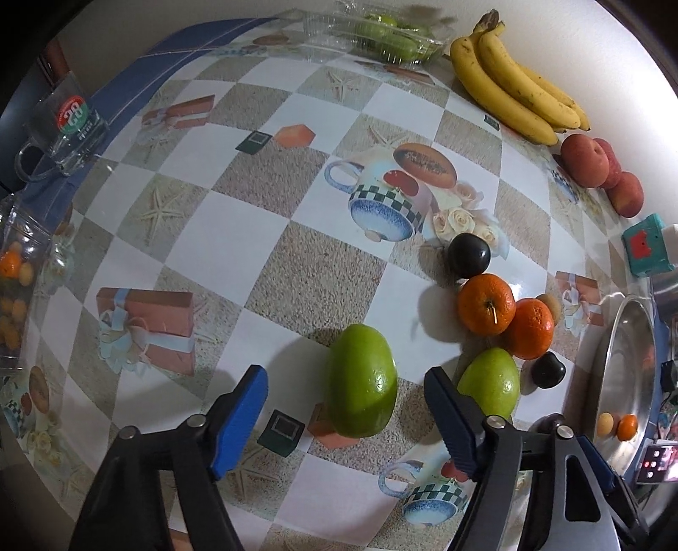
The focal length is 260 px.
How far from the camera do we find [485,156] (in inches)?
7.29

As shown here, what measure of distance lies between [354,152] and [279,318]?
13.1cm

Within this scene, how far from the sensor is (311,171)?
0.165 metres

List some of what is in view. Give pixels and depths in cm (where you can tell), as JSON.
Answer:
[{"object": "green fruit", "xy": [362, 380], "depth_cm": 11.0}, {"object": "glass mug", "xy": [64, 127]}]

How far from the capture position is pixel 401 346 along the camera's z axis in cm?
14.8

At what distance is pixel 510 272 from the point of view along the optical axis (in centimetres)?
16.6

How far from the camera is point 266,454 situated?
126 millimetres

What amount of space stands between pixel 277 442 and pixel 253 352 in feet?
0.176

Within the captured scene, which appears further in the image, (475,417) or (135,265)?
(135,265)

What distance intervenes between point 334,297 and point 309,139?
12.4 cm

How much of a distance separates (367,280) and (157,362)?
14.1 centimetres

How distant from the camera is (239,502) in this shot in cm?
11.7

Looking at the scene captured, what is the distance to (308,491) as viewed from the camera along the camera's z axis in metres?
0.123

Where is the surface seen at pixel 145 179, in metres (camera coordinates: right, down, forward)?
(-0.164, -0.099, 0.152)

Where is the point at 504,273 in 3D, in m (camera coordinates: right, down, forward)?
(0.119, -0.019, 0.166)

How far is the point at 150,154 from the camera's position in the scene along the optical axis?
15.7 centimetres

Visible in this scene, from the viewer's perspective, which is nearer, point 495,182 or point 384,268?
point 384,268

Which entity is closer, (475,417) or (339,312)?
(475,417)
